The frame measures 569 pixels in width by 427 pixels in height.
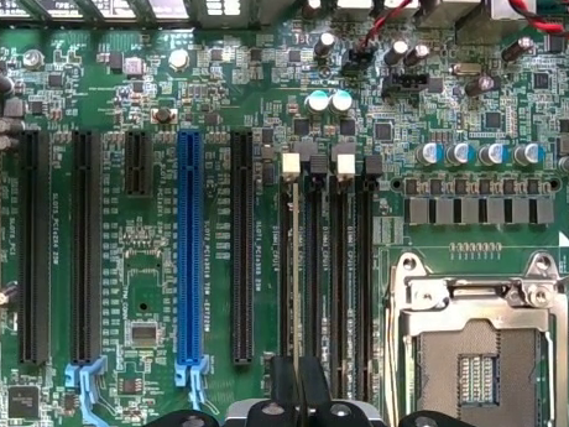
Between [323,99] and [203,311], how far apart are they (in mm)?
97

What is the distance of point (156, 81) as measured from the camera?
0.19 metres

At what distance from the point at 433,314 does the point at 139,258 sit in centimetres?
12.0

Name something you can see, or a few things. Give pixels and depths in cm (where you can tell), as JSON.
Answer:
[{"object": "ram", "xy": [296, 295]}, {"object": "white end latches", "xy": [292, 165], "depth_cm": 17.9}]

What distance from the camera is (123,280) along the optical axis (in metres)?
0.19

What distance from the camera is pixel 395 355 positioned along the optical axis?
0.659ft

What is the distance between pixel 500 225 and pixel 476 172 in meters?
0.02

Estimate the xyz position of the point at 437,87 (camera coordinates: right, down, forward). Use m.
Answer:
(0.063, -0.052, 0.202)

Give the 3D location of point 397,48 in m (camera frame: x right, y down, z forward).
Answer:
(0.044, -0.064, 0.189)

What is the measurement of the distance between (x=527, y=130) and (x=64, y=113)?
0.19m

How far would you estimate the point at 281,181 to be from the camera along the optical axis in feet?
0.65

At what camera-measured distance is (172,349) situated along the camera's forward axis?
0.20 metres

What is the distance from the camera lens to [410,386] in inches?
7.93

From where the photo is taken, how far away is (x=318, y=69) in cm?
19.8

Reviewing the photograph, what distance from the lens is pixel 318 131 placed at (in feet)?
0.65
